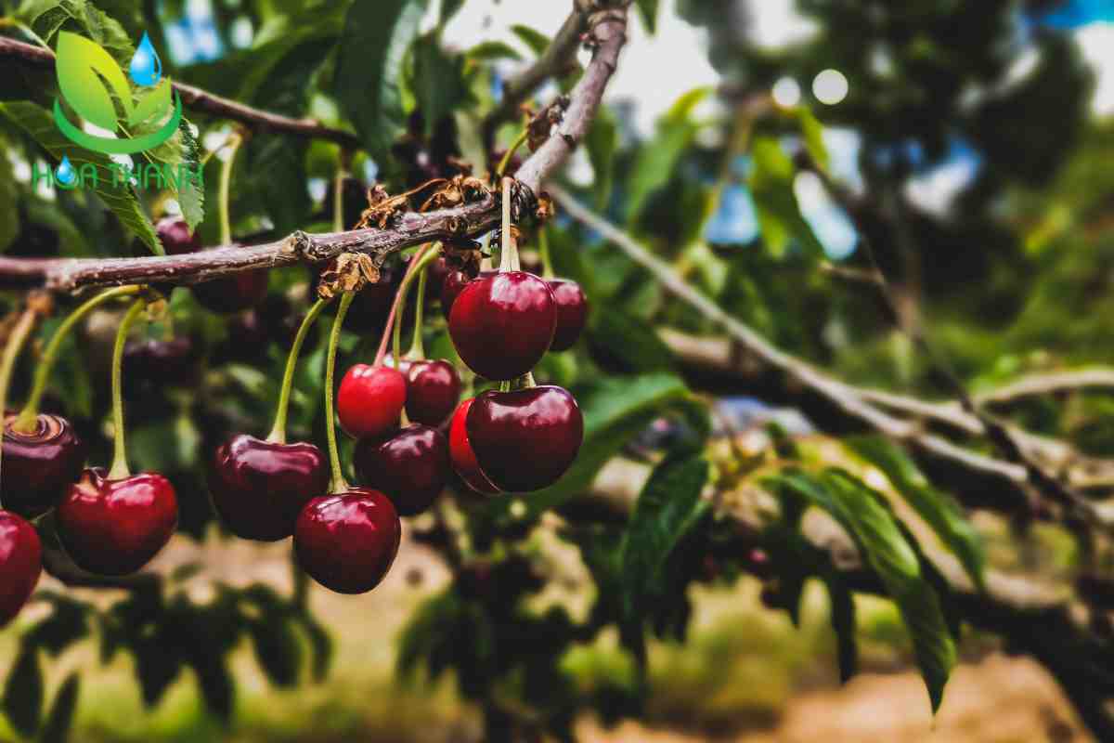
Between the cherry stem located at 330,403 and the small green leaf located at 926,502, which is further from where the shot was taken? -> small green leaf
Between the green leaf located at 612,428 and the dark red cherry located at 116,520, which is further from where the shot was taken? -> green leaf
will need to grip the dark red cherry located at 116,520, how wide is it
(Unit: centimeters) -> 2.3
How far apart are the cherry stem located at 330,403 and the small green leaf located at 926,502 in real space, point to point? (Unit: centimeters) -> 19.0
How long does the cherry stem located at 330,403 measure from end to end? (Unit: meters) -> 0.039
